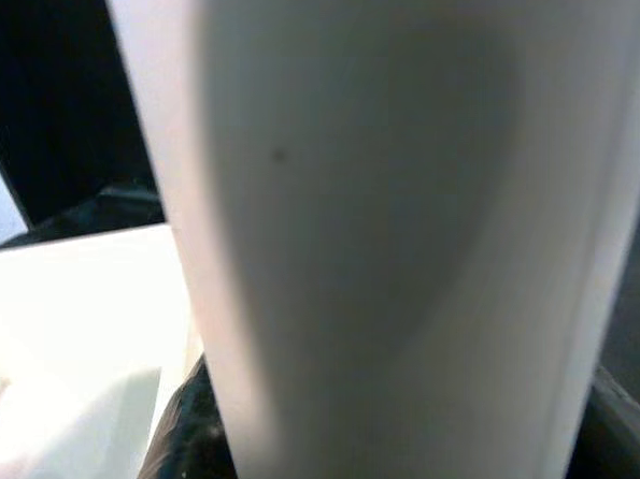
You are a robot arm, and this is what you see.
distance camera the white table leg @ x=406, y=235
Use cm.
around 4.4 cm
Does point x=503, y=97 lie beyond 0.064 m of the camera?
no
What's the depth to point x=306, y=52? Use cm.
around 3.9 cm
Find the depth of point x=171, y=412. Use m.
around 0.066 m
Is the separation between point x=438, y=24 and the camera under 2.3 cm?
no
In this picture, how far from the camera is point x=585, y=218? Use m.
around 0.047 m
